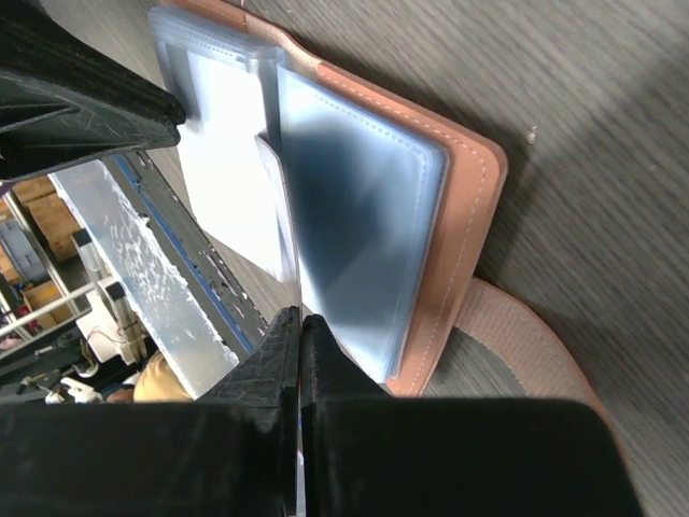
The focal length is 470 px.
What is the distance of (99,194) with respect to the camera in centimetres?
49.7

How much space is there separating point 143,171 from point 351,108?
26.9 centimetres

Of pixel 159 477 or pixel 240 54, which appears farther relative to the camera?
pixel 240 54

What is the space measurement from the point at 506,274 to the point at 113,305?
779 mm

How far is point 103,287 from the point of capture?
791mm

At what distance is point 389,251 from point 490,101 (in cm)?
4.6

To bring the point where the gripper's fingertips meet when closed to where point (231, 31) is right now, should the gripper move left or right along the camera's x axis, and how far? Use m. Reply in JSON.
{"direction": "left", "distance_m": 0.023}

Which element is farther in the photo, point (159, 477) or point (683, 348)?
point (683, 348)

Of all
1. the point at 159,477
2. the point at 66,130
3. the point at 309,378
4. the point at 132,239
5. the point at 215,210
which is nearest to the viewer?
the point at 159,477

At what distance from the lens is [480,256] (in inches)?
4.86

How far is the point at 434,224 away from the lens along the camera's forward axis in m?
0.115

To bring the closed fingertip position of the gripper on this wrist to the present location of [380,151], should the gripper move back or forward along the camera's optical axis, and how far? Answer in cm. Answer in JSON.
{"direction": "back", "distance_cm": 3.4}

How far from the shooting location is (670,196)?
0.084 metres

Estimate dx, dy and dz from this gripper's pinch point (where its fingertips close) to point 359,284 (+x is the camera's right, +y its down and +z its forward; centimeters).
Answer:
(1.8, -1.1, 0.1)

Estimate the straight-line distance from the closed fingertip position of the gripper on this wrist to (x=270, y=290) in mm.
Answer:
106

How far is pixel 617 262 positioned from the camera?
0.317 ft

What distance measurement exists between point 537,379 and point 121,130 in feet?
0.525

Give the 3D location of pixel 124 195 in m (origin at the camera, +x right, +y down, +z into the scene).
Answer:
(-0.197, -0.056, 0.404)

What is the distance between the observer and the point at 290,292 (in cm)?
23.2

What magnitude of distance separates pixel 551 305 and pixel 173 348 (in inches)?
23.93

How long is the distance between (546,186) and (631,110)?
22 mm

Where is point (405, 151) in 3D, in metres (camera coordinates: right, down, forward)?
(0.014, -0.024, 0.108)

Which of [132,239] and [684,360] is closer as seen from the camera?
[684,360]

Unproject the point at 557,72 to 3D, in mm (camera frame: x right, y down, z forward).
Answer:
(39, -34, 88)

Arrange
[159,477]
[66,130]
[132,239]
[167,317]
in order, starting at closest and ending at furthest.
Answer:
[159,477] → [66,130] → [132,239] → [167,317]

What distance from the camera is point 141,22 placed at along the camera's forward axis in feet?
0.694

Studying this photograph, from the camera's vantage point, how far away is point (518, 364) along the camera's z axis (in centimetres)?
12.5
